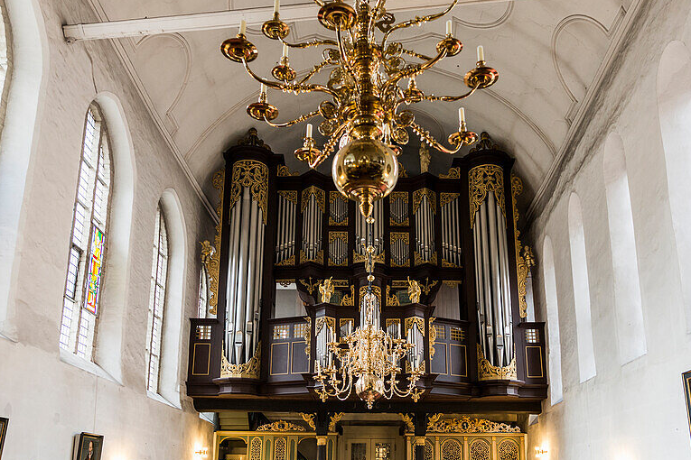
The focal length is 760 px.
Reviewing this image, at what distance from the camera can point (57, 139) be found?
402 inches

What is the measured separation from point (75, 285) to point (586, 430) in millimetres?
8829

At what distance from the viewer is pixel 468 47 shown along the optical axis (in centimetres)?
1501

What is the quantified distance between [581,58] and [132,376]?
935 cm

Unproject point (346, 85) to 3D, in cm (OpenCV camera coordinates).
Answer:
(1, -115, 596)

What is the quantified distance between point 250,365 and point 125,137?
17.9ft

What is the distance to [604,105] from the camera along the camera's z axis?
1231 cm

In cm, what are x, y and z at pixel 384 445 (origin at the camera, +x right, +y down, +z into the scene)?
(99, 542, 1947)

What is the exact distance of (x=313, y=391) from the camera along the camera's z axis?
51.6 feet

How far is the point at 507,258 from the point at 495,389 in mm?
2939

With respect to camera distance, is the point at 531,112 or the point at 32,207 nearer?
the point at 32,207

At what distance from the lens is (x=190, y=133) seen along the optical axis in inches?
630

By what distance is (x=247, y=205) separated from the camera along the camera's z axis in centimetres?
1722

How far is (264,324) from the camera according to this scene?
1633 cm

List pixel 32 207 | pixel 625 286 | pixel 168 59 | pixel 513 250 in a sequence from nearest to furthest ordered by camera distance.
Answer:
pixel 32 207, pixel 625 286, pixel 168 59, pixel 513 250

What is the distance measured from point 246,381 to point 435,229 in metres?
5.60

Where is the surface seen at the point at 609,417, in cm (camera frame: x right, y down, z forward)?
(417, 296, 1206)

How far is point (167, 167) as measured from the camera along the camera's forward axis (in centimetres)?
1532

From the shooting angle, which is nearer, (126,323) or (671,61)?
(671,61)

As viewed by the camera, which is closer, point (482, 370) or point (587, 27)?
point (587, 27)

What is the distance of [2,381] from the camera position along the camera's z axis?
8.74 metres

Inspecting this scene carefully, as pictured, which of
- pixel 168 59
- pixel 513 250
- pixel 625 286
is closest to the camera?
pixel 625 286

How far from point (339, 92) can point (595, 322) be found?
28.0 ft
